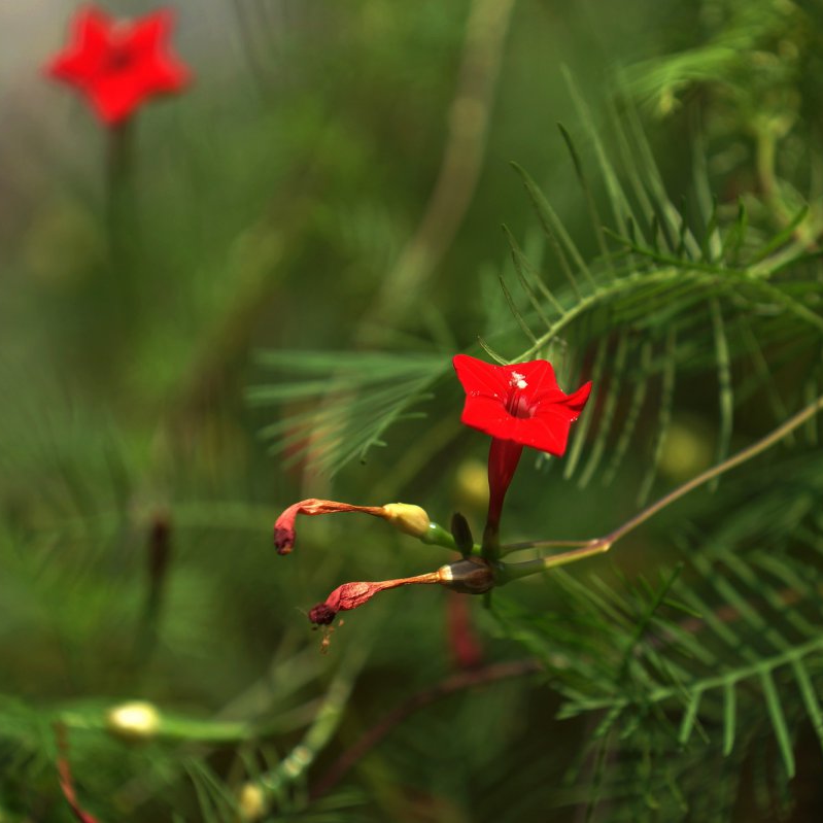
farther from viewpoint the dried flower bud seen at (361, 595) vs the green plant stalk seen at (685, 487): the green plant stalk
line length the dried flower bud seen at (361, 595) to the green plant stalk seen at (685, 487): 2.3 in
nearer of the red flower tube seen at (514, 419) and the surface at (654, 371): the red flower tube seen at (514, 419)
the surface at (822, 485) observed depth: 10.6 in
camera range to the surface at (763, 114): 11.2 in
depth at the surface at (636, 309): 8.9 in
